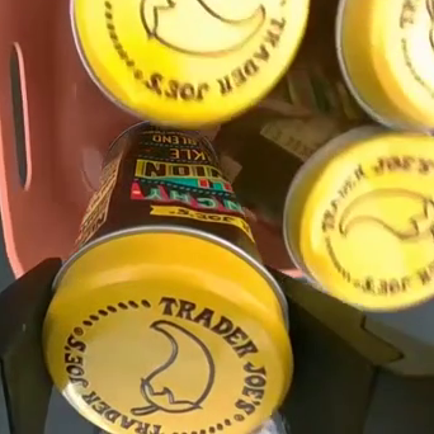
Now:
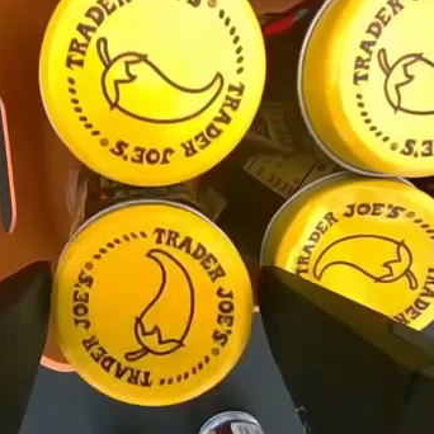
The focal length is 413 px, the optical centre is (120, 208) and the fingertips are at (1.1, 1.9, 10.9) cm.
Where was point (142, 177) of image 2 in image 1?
[175, 113]
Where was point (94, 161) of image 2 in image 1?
[126, 94]
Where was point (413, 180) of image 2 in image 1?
out of view
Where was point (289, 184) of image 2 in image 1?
[309, 147]
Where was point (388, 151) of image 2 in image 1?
[429, 100]
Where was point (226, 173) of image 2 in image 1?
[242, 137]
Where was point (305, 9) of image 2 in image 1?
out of view
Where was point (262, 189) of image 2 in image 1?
[280, 153]
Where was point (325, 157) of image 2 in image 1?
[357, 110]
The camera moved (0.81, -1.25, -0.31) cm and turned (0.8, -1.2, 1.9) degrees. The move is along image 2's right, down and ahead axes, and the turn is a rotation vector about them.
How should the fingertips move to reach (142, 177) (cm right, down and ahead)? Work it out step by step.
Same point in image 1: (175, 113)
Lens distortion: small
Corrected for the turn = (175, 113) rotated by (-0.8, 1.2, -1.9) degrees = (181, 117)
Shift in y = 117 - 177 = -60 px
Pixels from centre = 117 - 208 = -91 px
Depth = (focal length × move down - pixels from centre × move ahead) / shift = (413 × (-1.25) - (-91) × (-0.31)) / (-60) = (-516.25 - 28.21) / (-60) = -544.46 / (-60) = 9.1 cm
Right of the camera = (x - centre x) × depth / focal length = (142 - 120) × 9.1 / 413 = 0.5 cm
Down from the camera = (y - centre y) × depth / focal length = (177 - 208) × 9.1 / 413 = -0.7 cm
From the fingertips = (right, down, depth) - fingertips = (0.5, -0.7, 9.1) - (1.1, 1.9, 10.9) = (-0.6, -2.6, -1.8) cm
Between the fingers? no
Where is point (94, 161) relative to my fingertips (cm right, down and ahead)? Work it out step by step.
Same point in image 1: (126, 94)
Lens distortion: small
Corrected for the turn = (126, 94) rotated by (-0.8, 1.2, -1.9) degrees = (131, 100)
Shift in y = 100 - 161 = -61 px
Pixels from centre = 100 - 208 = -108 px
Depth = (focal length × move down - pixels from centre × move ahead) / shift = (413 × (-1.25) - (-108) × (-0.31)) / (-61) = (-516.25 - 33.48) / (-61) = -549.73 / (-61) = 9.0 cm
Right of the camera = (x - centre x) × depth / focal length = (94 - 120) × 9.0 / 413 = -0.6 cm
Down from the camera = (y - centre y) × depth / focal length = (161 - 208) × 9.0 / 413 = -1.0 cm
From the fingertips = (right, down, depth) - fingertips = (-0.6, -1.0, 9.0) - (1.1, 1.9, 10.9) = (-1.7, -2.9, -1.9) cm
Between the fingers? no
